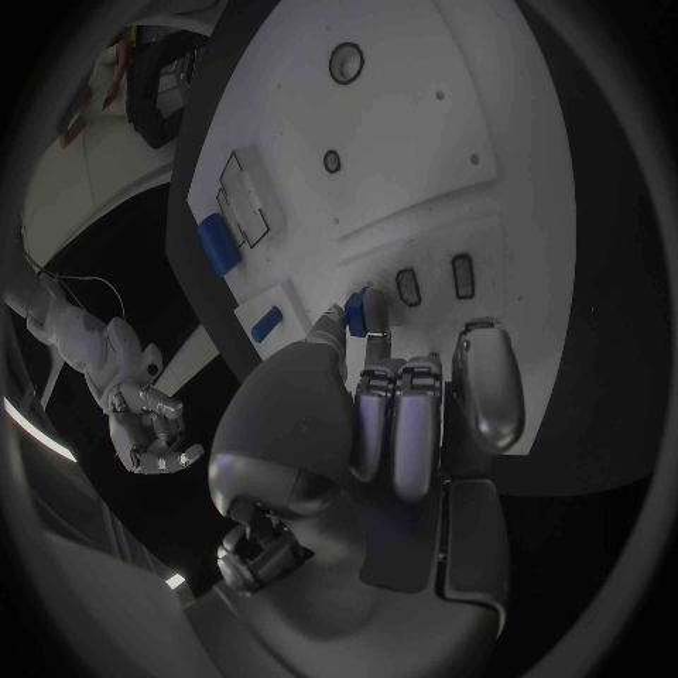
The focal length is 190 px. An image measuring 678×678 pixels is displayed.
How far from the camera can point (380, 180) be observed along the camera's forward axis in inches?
3.77

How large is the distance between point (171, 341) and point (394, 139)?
159.2 cm

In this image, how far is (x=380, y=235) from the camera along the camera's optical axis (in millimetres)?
123

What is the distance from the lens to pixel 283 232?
164 mm

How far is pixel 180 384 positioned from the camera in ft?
3.737

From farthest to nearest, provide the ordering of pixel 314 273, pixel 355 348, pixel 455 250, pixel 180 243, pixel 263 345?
pixel 180 243, pixel 263 345, pixel 355 348, pixel 314 273, pixel 455 250

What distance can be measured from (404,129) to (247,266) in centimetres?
21.1

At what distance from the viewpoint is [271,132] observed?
113 millimetres

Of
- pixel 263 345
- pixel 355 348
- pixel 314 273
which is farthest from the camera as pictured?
pixel 263 345

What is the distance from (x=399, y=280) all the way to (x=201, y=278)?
41.1 cm

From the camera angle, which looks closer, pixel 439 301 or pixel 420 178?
pixel 420 178

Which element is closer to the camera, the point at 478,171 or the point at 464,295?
the point at 478,171

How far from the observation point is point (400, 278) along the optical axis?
0.124 meters

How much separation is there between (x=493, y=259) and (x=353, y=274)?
96 mm

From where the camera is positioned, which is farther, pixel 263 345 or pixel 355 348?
pixel 263 345

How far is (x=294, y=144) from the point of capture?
0.105 meters

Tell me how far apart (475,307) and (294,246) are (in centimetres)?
15.2

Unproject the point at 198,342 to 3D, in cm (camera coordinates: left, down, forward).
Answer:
(109.6, 1.9, 121.7)

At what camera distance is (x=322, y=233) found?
0.145m

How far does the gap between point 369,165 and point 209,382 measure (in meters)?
1.548

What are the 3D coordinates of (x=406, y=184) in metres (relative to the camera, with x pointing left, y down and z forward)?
(-0.035, -0.069, 0.091)

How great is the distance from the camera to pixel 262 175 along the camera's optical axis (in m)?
0.134

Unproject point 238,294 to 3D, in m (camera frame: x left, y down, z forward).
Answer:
(0.163, -0.056, 0.270)
